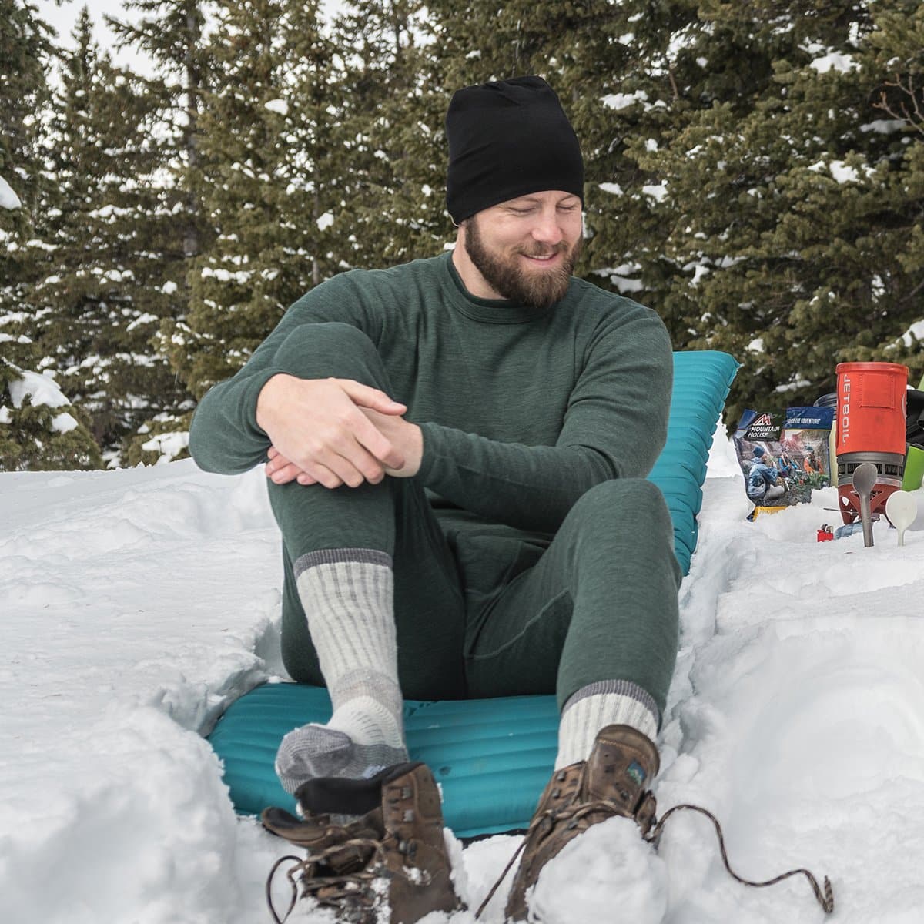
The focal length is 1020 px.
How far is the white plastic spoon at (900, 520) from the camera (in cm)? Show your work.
Edges: (900, 490), (900, 546)
Actual span parallel to the image plane ≈ 14.8 cm
Span in the image = 546 - 490 = 56 px
Depth = focal length × actual span / span in the image = 1020 × 14.8 / 56 = 269.6 cm
